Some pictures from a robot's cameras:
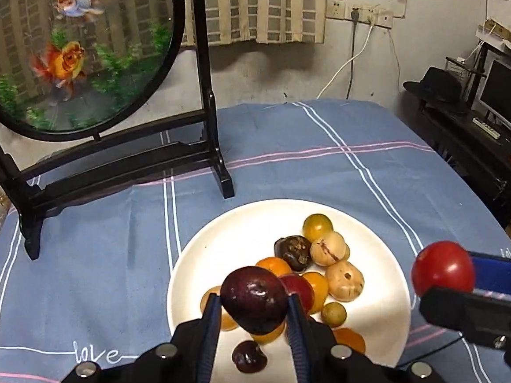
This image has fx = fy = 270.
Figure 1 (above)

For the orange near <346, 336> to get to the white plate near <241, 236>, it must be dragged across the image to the left.
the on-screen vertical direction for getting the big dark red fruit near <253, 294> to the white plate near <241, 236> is up
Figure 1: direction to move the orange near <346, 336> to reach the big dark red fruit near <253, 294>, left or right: left
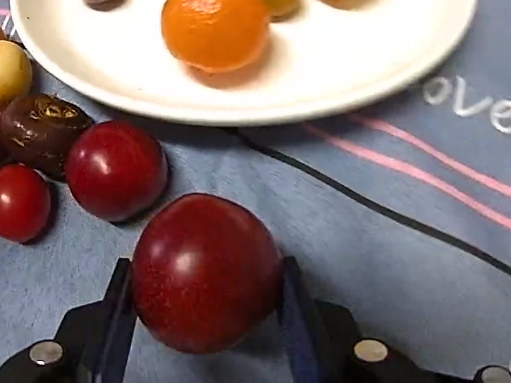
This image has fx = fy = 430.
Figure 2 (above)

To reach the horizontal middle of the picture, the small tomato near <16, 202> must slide right.
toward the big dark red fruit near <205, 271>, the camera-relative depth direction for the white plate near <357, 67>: closer
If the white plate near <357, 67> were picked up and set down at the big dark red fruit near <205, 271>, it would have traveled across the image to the left.
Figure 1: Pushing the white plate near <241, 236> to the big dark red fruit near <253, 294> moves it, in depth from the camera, closer
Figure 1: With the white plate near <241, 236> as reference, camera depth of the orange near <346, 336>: closer.
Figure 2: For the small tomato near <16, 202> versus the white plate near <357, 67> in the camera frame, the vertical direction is down.
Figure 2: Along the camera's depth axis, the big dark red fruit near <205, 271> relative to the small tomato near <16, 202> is closer.
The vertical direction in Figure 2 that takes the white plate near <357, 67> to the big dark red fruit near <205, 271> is down.
